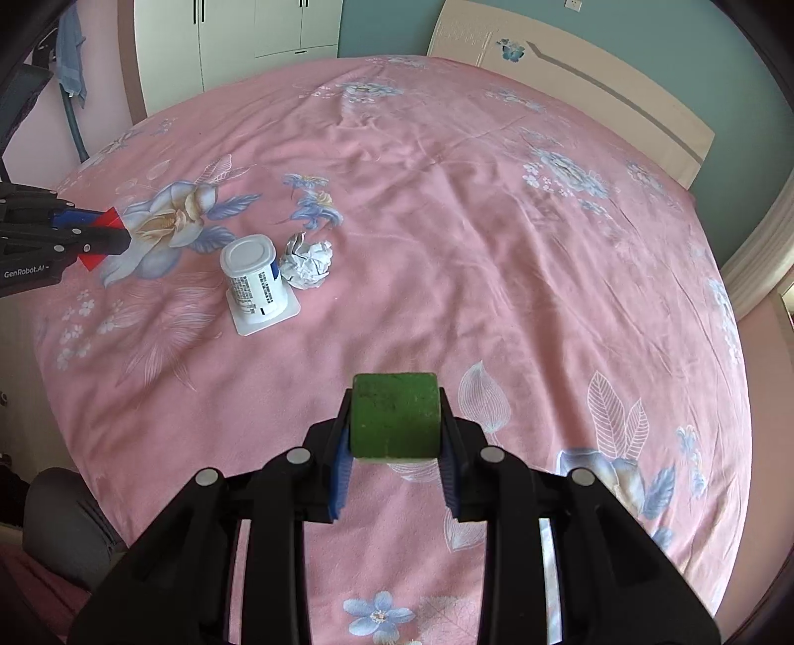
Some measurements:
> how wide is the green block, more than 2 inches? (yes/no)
no
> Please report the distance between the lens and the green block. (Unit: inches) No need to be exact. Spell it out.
four inches
